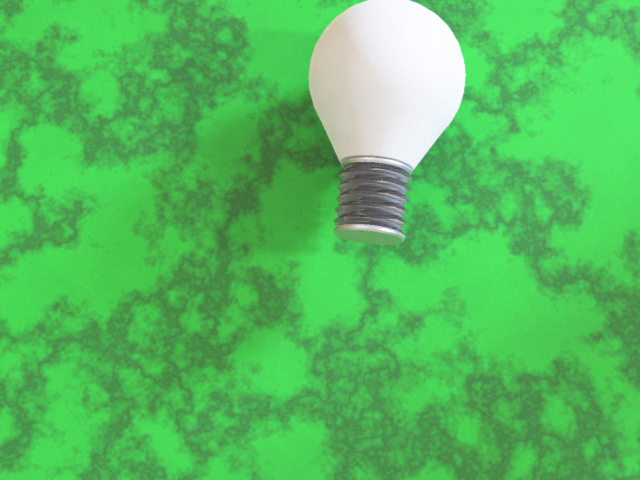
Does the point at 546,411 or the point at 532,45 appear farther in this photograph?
the point at 532,45

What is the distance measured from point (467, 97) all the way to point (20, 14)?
18.0 centimetres

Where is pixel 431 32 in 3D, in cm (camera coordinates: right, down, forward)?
(3.8, -7.0, 31.7)

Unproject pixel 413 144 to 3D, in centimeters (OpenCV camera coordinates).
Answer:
(3.2, -3.3, 32.1)

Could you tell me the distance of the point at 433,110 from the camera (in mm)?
319

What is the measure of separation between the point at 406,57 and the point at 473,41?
0.070 meters

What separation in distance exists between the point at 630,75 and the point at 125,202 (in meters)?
0.202

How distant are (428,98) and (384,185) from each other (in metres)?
0.033

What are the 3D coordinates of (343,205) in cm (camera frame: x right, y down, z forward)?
(0.8, -1.2, 32.5)

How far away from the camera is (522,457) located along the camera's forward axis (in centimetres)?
34.1

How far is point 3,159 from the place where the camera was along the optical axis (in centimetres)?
36.1

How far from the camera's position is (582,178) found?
360mm

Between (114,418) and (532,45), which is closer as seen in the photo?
(114,418)

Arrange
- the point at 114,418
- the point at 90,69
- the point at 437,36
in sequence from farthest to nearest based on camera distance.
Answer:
the point at 90,69, the point at 114,418, the point at 437,36

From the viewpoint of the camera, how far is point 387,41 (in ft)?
1.021

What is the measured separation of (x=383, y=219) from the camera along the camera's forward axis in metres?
0.320

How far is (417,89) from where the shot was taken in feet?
1.027

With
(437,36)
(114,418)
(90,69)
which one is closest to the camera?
(437,36)

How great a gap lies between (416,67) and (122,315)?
0.141 meters

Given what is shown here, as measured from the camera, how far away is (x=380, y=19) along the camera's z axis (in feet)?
1.035

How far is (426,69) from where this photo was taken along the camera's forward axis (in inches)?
12.32

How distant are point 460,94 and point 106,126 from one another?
13.7cm

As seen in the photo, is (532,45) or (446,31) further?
(532,45)
